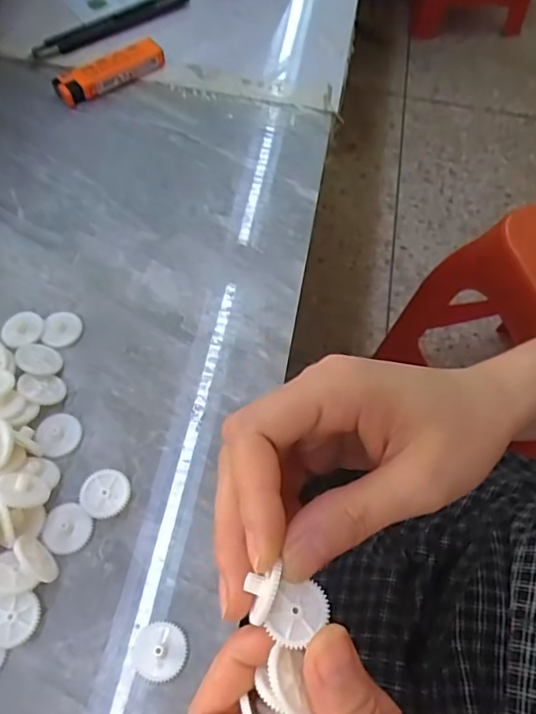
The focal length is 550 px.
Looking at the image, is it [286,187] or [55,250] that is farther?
[286,187]

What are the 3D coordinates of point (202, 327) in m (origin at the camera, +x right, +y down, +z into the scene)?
(-0.036, -0.016, 0.302)

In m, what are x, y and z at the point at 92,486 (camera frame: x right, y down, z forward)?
(-0.079, 0.059, 0.248)

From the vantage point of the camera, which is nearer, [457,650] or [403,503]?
[403,503]

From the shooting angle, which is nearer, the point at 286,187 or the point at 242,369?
the point at 242,369

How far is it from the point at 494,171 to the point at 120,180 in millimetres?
1504

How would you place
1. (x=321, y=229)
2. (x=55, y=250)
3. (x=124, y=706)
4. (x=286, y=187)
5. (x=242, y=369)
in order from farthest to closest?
(x=321, y=229)
(x=286, y=187)
(x=55, y=250)
(x=242, y=369)
(x=124, y=706)

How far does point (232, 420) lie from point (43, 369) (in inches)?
5.42

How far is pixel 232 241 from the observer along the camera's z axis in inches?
13.16

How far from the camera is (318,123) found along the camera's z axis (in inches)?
15.60

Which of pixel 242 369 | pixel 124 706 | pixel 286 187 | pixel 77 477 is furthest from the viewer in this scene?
pixel 286 187

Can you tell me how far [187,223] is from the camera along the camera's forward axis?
0.340m

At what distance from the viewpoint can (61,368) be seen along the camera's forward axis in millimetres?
285

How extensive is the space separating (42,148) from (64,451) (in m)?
0.218

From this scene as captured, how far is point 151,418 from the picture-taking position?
27.4cm

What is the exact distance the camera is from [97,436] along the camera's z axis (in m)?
0.268

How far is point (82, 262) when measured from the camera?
32.0 centimetres

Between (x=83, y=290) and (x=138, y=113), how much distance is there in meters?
0.159

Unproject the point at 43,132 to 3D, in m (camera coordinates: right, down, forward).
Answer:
(-0.153, -0.153, 0.374)

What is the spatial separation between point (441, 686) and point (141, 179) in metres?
0.350

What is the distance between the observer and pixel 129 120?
38.8 centimetres

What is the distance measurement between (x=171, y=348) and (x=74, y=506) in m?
0.093

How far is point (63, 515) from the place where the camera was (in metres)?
0.246
